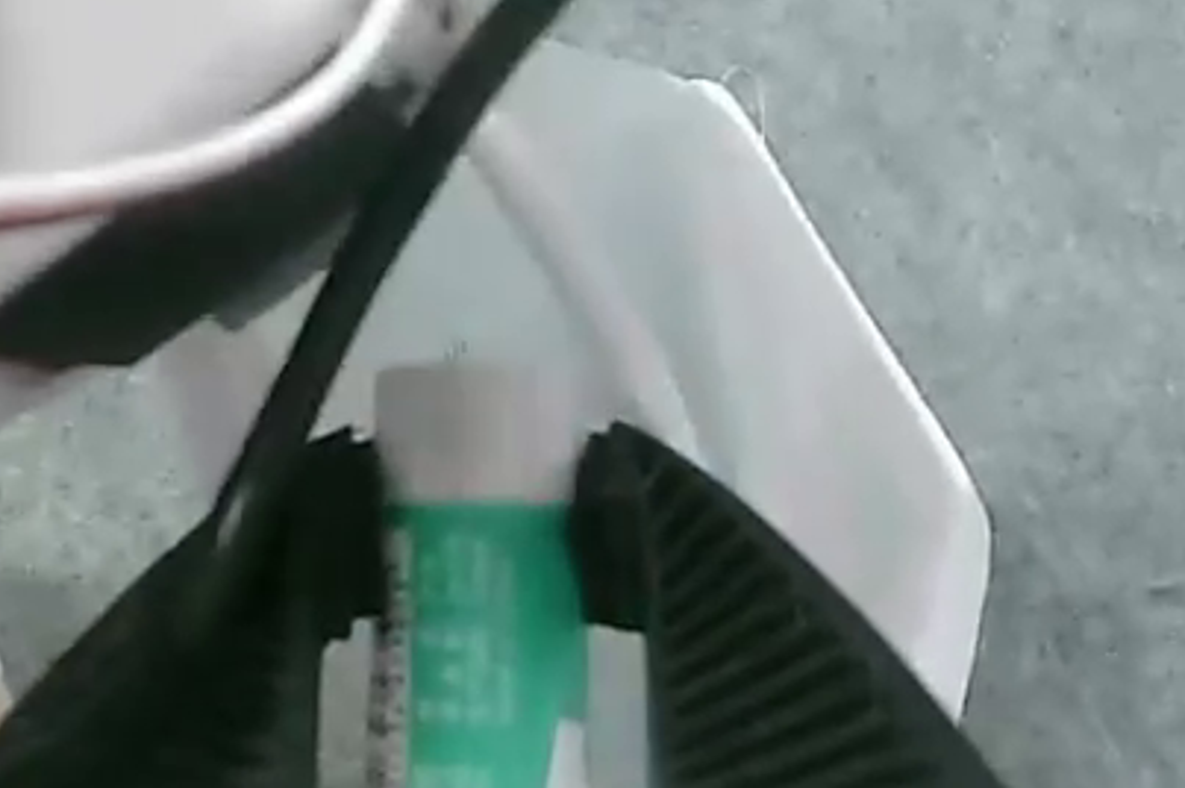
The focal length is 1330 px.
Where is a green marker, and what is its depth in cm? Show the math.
Pixel: (480, 657)
Endpoints: (373, 692), (585, 697)
Span in pixels = √((585 − 373)² + (697 − 692)²) = 212 px
True span ≈ 2.0 cm
Distance from the camera = focal length × true span ÷ span in pixels = 1330 × 2.0 ÷ 212 = 12.5 cm
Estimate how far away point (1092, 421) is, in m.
0.31
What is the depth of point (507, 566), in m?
0.13
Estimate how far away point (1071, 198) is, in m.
0.33
